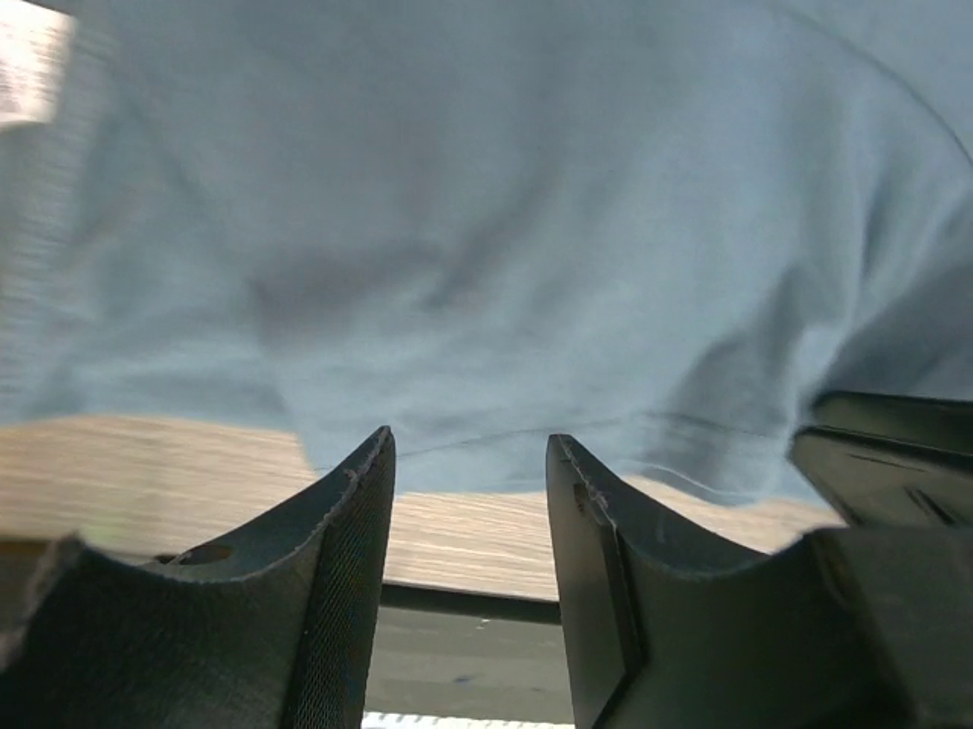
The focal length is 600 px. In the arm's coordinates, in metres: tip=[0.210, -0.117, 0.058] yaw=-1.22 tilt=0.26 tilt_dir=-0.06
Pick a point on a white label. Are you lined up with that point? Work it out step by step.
White label: at (35, 34)
Spot straight below the gripper: (459, 335)
Error right in the image ≈ -0.090 m
Error up in the image ≈ 0.085 m
Image right, in the arm's axes = (cos(yaw), sin(yaw)) = (cos(-1.22), sin(-1.22)) = (0.344, -0.939)
Image up, in the arm's axes = (-sin(yaw), cos(yaw)) = (0.939, 0.344)
Move = error right · image right + error up · image up = -0.090 · (0.344, -0.939) + 0.085 · (0.939, 0.344) = (0.049, 0.114) m
New position = tip + move = (0.210, -0.117) + (0.049, 0.114) = (0.259, -0.003) m
Length of the move = √(0.049² + 0.114²) = 0.124 m
Lined up (within 0.02 m)? 0.124 ≥ 0.02, so no
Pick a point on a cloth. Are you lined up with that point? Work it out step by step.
Cloth: at (633, 227)
Spot straight below the gripper: (459, 335)
Error right in the image ≈ 0.050 m
Error up in the image ≈ 0.035 m
Image right, in the arm's axes = (cos(yaw), sin(yaw)) = (cos(-1.22), sin(-1.22)) = (0.344, -0.939)
Image up, in the arm's axes = (-sin(yaw), cos(yaw)) = (0.939, 0.344)
Move = error right · image right + error up · image up = 0.050 · (0.344, -0.939) + 0.035 · (0.939, 0.344) = (0.050, -0.035) m
New position = tip + move = (0.210, -0.117) + (0.050, -0.035) = (0.260, -0.152) m
Length of the move = √(0.050² + (-0.035)²) = 0.061 m
Lined up (within 0.02 m)? 0.061 ≥ 0.02, so no
